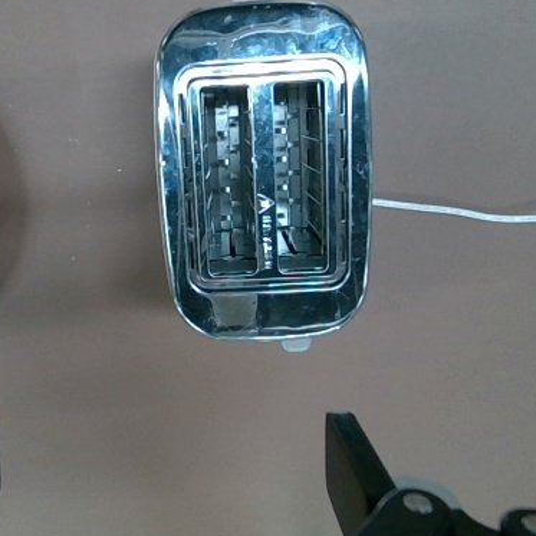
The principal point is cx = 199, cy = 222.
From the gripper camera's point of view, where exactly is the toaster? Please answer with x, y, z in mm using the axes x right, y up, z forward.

(47, 23, 406)

